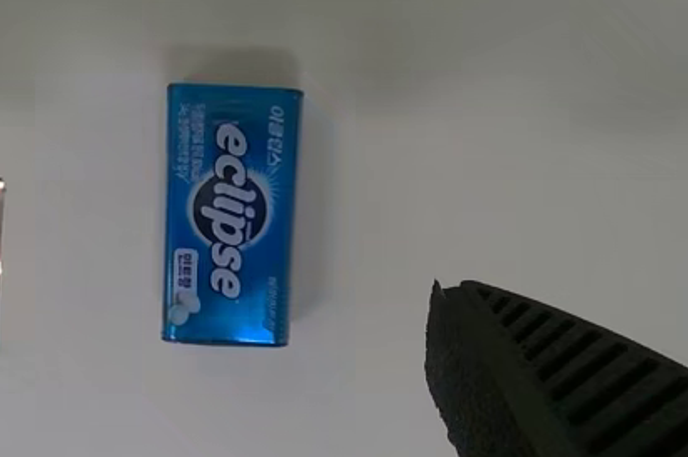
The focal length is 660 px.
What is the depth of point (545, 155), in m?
0.212
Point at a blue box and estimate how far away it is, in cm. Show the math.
Pixel: (232, 134)
Endpoints: (223, 344), (235, 88)
Span in the image = sqrt((235 - 223)^2 + (344 - 88)^2) = 256 px
Real span: about 7.5 cm
Depth = focal length * real span / span in the image = 660 * 7.5 / 256 = 19.3 cm
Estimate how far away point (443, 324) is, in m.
0.109
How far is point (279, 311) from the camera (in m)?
0.197
